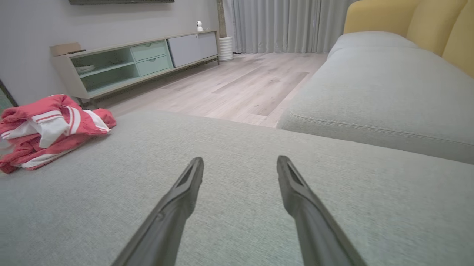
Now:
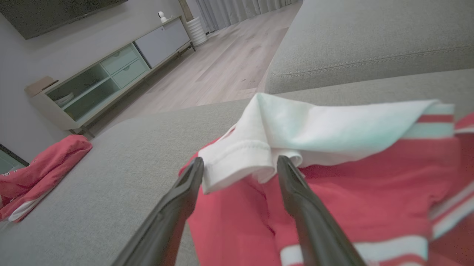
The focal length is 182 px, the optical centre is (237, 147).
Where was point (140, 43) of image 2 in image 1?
[172, 42]
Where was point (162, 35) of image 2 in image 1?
[194, 42]
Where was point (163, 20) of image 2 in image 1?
[199, 29]
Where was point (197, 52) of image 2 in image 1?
[220, 67]
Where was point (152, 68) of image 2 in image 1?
[175, 67]
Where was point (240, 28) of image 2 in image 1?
[265, 59]
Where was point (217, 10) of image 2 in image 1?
[250, 37]
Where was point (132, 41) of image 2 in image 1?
[166, 38]
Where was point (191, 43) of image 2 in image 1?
[217, 57]
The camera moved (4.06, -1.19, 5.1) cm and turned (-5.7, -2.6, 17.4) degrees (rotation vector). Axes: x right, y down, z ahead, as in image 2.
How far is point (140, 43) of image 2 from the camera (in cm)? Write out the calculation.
In image 1: (172, 42)
Lens distortion: small
With the camera's turn undone = (172, 42) rotated by (5.7, 2.6, -17.4) degrees = (145, 44)
Disparity in x = 145 - 140 = 5 px, too small to triangulate
Estimated depth ≈ 194.9 cm
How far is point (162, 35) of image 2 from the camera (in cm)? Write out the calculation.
In image 1: (194, 42)
Lens distortion: small
With the camera's turn undone = (194, 42) rotated by (5.7, 2.6, -17.4) degrees = (167, 36)
Disparity in x = 167 - 162 = 5 px, too small to triangulate
Estimated depth ≈ 220.8 cm
